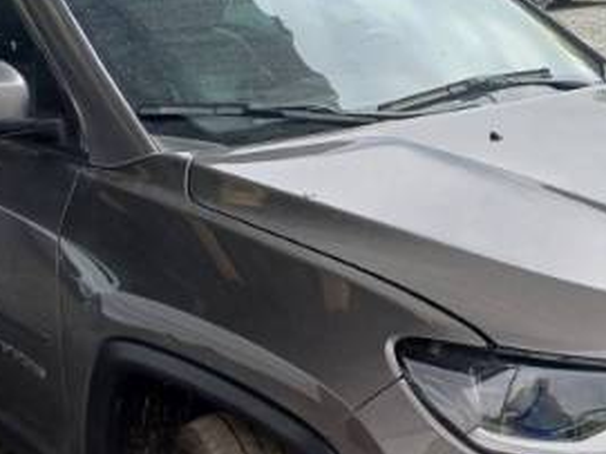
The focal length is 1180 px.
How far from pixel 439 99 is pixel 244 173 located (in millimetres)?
725

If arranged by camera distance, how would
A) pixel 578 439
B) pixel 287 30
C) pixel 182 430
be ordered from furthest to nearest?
1. pixel 287 30
2. pixel 182 430
3. pixel 578 439

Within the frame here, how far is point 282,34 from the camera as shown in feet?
9.36

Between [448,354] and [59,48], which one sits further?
[59,48]

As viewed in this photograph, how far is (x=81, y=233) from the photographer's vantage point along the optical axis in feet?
8.24

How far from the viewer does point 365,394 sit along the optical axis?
1853 mm

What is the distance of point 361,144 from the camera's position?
246 cm

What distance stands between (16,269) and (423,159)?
987 millimetres

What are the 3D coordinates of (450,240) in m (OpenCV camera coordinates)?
(0.25, 0.02, 1.97)

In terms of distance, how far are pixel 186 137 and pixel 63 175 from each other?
311 millimetres

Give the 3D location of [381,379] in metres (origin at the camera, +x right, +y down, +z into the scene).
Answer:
(0.12, 0.24, 1.85)

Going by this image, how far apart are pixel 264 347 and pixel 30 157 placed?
3.05 ft

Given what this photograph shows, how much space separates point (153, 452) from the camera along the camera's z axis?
8.72ft

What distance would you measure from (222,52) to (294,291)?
34.8 inches

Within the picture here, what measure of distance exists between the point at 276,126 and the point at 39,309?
668mm

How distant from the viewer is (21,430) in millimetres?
2916

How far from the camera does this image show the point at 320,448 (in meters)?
1.92

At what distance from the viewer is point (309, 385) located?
193 centimetres

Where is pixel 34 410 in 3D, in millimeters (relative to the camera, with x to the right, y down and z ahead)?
(-631, 433, 2803)

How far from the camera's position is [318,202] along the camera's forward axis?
2.12 meters

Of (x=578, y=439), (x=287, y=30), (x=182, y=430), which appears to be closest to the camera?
(x=578, y=439)

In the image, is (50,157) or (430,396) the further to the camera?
(50,157)
